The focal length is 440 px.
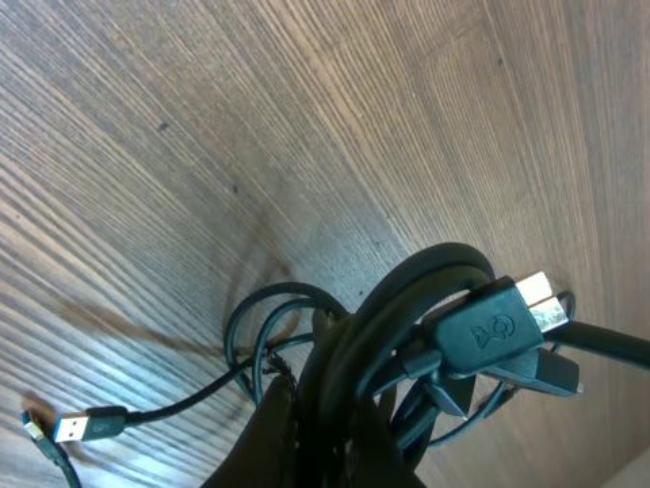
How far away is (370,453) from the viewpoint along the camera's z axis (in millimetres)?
63

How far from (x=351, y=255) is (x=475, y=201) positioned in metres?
0.10

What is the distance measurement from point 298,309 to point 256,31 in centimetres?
16.2

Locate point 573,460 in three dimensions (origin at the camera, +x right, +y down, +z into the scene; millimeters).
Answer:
(375, 326, 659)

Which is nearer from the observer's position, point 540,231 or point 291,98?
point 291,98

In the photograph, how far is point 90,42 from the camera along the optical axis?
0.552ft

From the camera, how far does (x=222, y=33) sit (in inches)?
7.32

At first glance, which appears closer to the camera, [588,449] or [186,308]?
[186,308]

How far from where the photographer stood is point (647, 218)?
40.3 cm

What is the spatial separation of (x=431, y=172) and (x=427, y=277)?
7.23 inches

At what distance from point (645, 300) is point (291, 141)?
0.47 m

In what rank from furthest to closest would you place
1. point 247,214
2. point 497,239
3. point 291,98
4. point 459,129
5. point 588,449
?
point 588,449 > point 497,239 > point 459,129 > point 247,214 > point 291,98

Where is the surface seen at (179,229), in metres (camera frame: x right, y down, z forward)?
(-0.074, -0.007, 0.221)

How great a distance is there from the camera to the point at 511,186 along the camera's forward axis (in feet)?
1.00

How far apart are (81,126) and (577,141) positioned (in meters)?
0.31

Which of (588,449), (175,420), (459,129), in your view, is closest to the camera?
(459,129)

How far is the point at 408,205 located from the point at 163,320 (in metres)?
0.16

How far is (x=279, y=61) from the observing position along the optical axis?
0.660 feet

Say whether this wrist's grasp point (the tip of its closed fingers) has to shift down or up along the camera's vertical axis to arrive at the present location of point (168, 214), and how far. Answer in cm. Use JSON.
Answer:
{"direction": "up", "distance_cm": 4.8}

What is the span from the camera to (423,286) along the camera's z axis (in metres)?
0.10

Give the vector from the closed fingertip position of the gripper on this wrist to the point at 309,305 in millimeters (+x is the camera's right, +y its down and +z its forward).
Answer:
(-8, 5, 184)

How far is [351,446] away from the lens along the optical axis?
0.07 m

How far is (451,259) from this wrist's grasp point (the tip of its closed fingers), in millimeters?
45

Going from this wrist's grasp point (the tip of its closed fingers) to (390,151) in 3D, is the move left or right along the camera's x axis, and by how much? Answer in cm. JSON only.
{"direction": "right", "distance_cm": 3.9}

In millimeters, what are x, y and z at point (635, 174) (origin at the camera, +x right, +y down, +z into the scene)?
(255, -57, 361)

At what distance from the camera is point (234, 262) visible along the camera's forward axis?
0.800ft

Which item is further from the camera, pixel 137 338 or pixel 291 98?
pixel 137 338
